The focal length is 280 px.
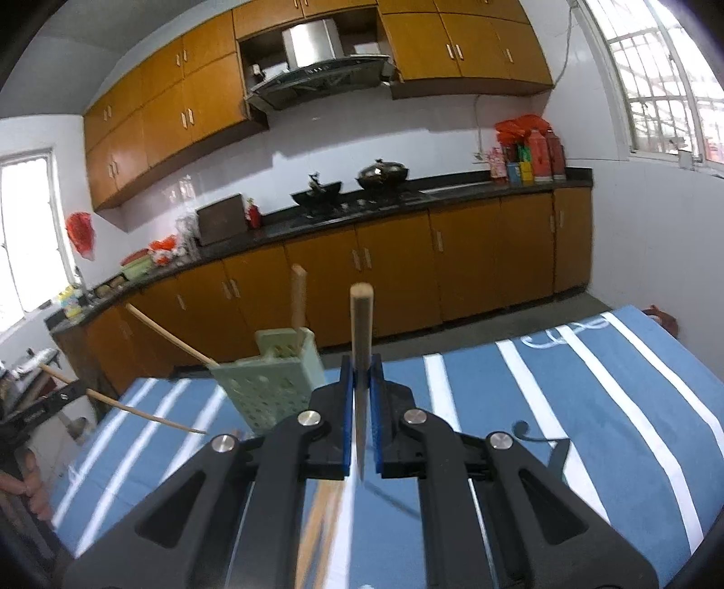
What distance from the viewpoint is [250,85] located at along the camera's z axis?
1297mm

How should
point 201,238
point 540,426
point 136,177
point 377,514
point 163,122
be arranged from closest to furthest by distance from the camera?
point 377,514, point 540,426, point 163,122, point 136,177, point 201,238

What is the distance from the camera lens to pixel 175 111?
1.202 m

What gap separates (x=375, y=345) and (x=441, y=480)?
1.609m

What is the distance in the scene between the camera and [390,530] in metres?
0.201

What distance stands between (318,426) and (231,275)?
5.066ft

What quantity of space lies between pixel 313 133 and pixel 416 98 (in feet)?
2.508

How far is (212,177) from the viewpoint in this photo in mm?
1744

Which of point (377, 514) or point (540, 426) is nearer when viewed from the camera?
point (377, 514)

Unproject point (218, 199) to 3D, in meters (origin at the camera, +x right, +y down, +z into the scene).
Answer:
(-1.072, -0.721, 1.809)

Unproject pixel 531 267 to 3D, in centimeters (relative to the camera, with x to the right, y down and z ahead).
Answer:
(101.5, -17.0, 143.4)

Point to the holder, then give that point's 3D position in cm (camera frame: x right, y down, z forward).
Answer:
(271, 380), at (-10.1, 9.6, 29.2)

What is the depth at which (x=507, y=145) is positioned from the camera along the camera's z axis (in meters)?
1.556

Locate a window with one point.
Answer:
(655, 76)

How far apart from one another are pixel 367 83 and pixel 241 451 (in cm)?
200.0

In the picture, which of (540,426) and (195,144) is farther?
(195,144)

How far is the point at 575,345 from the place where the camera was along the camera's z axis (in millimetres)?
369

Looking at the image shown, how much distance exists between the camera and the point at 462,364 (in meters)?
0.416

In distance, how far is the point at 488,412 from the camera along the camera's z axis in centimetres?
31.6
